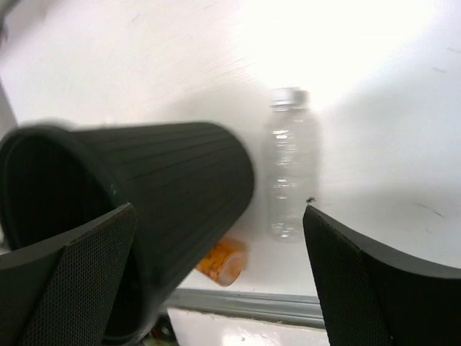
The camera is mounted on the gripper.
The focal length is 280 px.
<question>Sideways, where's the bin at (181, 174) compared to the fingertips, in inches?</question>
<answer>left 1.7in</answer>
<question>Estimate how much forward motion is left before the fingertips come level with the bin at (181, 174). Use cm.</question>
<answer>9.6cm</answer>
